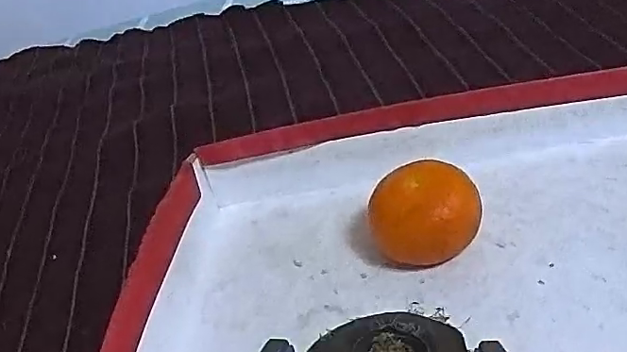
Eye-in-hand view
- Without touching the camera, which way should the orange at x=424, y=209 be moved sideways so that it's centred horizontally in the frame? Return JSON.
- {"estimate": "left"}
- Is the orange at x=424, y=209 narrower than a width of 0.06m? Return JSON.
- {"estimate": true}
